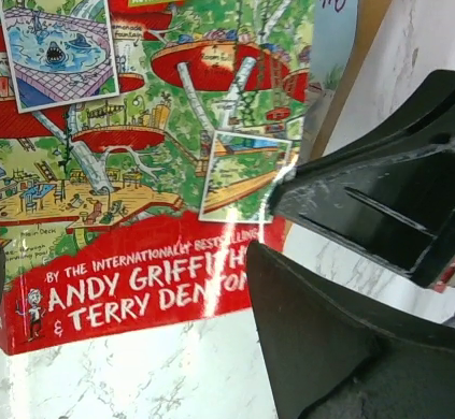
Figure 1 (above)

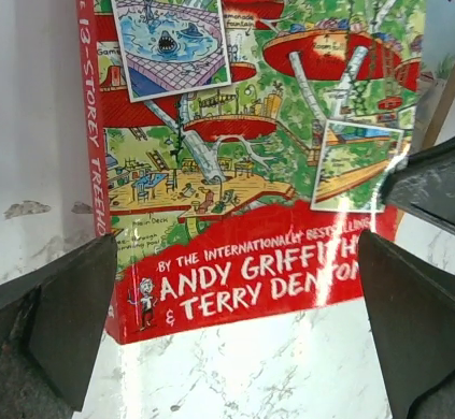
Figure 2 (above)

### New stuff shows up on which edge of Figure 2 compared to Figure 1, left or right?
left

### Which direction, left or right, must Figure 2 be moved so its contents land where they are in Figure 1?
left

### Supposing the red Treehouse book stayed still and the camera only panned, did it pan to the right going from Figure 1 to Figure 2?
no

